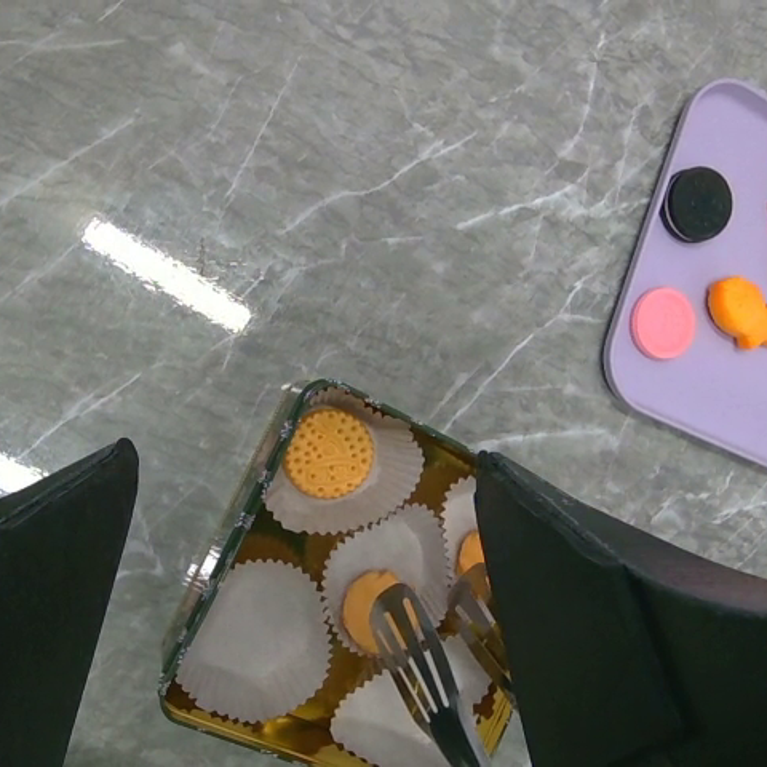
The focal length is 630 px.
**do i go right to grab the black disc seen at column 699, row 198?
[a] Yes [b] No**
a

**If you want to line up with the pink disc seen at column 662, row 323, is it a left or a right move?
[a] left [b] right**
b

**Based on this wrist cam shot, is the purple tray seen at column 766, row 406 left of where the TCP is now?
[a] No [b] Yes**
a

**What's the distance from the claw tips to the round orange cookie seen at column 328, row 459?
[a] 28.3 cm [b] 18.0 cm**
b

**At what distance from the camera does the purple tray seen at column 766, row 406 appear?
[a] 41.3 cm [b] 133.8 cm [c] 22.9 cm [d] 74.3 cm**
a

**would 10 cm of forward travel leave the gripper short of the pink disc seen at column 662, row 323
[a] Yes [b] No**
a

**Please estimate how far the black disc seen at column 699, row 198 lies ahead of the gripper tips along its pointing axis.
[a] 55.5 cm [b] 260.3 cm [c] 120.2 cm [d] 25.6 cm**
d

